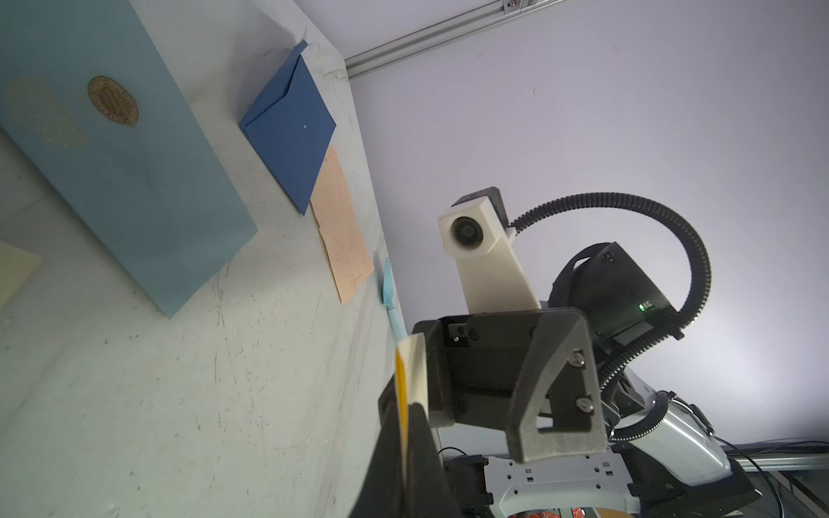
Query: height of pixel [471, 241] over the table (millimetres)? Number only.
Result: 190
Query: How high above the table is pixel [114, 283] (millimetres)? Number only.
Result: 0
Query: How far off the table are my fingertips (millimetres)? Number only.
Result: 159
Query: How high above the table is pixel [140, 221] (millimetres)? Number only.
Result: 0
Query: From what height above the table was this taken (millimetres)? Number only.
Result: 189
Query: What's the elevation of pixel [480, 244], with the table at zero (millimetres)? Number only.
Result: 196
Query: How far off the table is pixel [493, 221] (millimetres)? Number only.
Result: 206
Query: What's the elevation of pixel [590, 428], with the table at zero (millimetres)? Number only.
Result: 230
